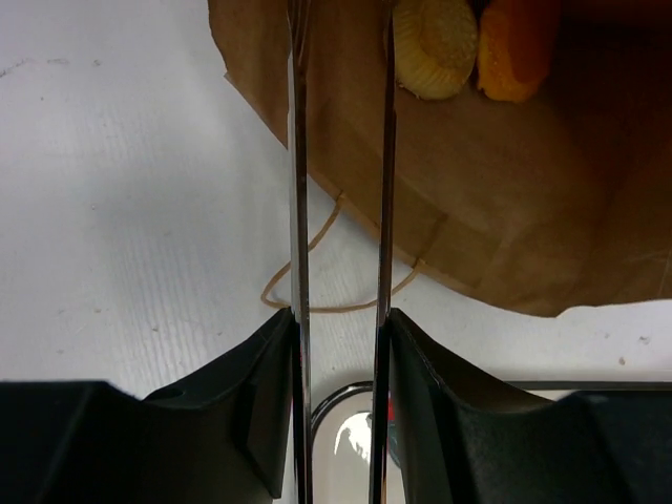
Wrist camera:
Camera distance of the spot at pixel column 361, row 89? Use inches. The depth is 10.5 inches.
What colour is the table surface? White
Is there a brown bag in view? Yes, there is a brown bag on the table.
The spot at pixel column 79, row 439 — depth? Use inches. Somewhere near 1.2 inches.
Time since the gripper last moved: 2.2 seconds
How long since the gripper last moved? The gripper last moved 2.2 seconds ago.
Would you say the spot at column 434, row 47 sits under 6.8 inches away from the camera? No.
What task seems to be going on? Handling items at a brown bag
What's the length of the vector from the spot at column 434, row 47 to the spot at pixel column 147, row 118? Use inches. Roughly 7.6 inches in a straight line.
